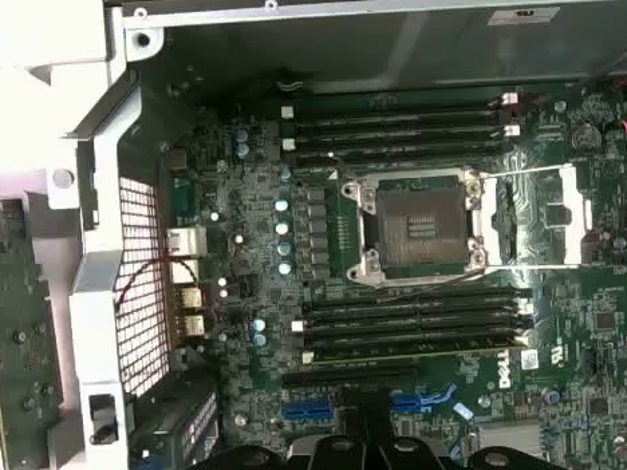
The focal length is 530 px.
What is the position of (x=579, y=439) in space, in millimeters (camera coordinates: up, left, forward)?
(-141, -183, 349)

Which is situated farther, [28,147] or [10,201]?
[28,147]

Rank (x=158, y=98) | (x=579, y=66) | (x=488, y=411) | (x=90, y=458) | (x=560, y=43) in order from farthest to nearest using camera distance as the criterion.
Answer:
(x=488, y=411) → (x=579, y=66) → (x=560, y=43) → (x=158, y=98) → (x=90, y=458)

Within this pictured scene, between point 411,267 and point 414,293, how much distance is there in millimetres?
18

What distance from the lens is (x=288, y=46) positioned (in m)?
0.26

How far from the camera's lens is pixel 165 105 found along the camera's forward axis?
0.858ft

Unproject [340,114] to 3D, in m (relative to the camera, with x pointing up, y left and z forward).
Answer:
(0.080, -0.019, 0.352)

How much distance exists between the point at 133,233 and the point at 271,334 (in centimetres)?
12.6

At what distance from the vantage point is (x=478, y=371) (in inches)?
13.84

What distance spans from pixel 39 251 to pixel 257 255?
0.508 ft

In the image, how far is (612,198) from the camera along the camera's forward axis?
351 mm

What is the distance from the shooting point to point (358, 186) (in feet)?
1.15

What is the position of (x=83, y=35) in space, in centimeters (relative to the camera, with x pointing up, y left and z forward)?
(7.6, 8.7, 20.5)

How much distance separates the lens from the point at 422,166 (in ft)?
1.16

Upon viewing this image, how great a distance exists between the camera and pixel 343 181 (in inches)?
13.90

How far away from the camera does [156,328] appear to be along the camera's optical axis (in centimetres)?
30.2

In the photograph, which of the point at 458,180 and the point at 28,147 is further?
the point at 28,147

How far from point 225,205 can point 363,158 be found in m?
0.10

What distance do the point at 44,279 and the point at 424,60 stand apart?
290mm

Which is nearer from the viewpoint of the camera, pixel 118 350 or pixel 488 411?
pixel 118 350

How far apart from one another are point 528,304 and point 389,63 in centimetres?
18.3

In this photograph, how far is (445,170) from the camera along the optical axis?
352 millimetres

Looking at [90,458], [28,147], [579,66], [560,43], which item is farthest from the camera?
[28,147]
